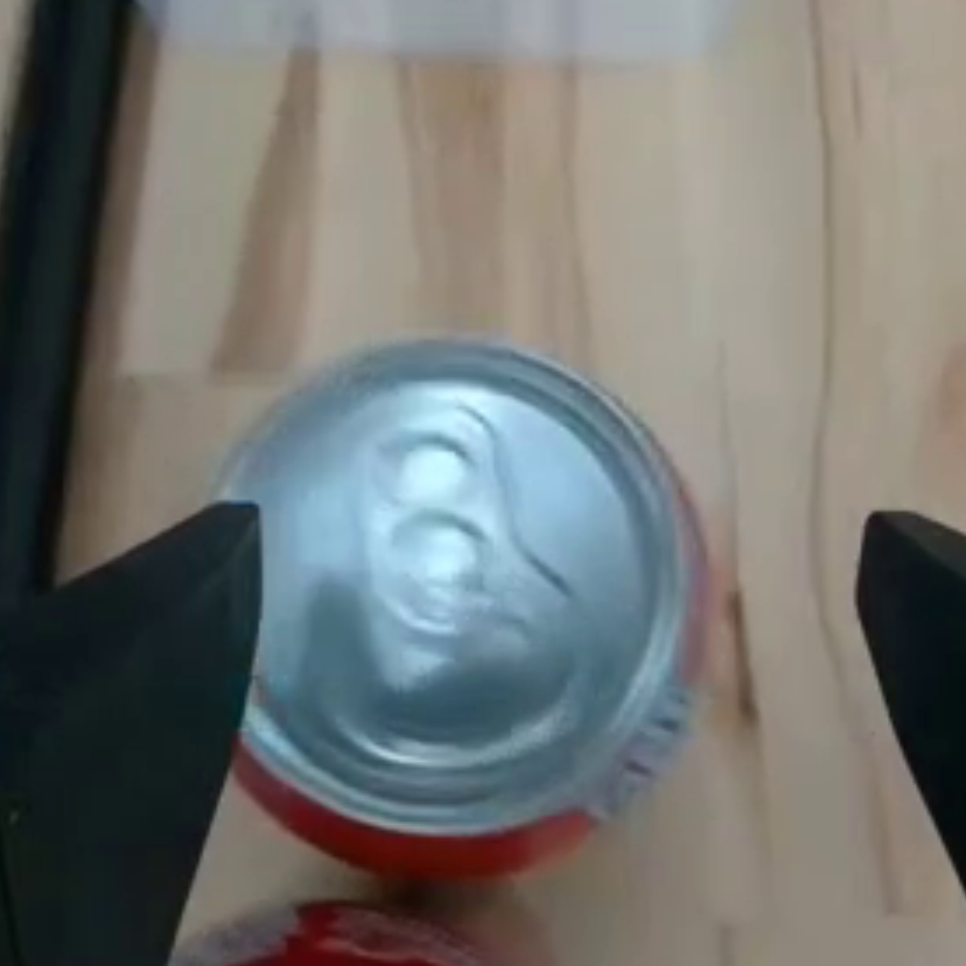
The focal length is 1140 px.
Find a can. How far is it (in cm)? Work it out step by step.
Position in the image: (481, 544)
Opposite edges: (451, 339), (484, 877)
Apparent size = sqrt((484 - 451)^2 + (877 - 339)^2) = 539 px
Real size ≈ 5.9 cm
Distance from the camera = focal length * real size / apparent size = 1140 * 5.9 / 539 = 12.5 cm
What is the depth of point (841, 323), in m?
0.262
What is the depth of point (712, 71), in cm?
28.4
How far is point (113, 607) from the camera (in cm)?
7.9
